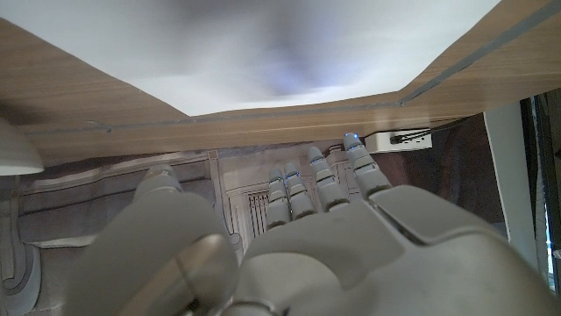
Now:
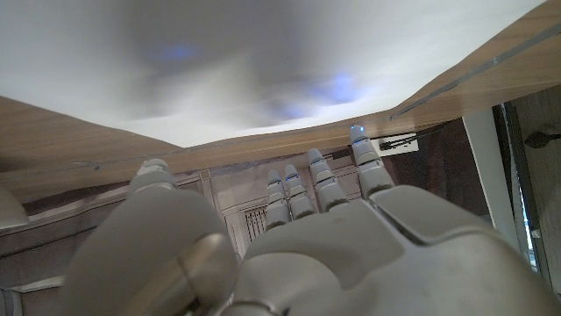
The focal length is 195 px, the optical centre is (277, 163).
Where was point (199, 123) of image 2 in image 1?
[202, 85]
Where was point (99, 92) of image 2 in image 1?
[104, 31]
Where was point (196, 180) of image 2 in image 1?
[204, 159]
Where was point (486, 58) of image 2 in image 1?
[503, 26]
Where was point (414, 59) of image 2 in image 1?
[420, 18]
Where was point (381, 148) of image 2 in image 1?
[392, 142]
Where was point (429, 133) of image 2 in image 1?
[445, 129]
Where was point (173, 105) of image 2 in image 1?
[175, 57]
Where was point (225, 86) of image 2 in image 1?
[224, 36]
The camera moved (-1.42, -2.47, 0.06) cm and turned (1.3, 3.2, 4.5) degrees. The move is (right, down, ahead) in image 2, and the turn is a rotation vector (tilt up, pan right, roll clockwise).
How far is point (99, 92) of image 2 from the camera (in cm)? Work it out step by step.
Same point in image 1: (104, 31)
Lens distortion: small, but non-square pixels can throw off triangulation
Estimated depth ≈ 11.5 cm
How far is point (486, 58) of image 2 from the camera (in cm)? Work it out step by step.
Same point in image 1: (503, 26)
Lens distortion: small, but non-square pixels can throw off triangulation
Estimated depth ≈ 15.1 cm
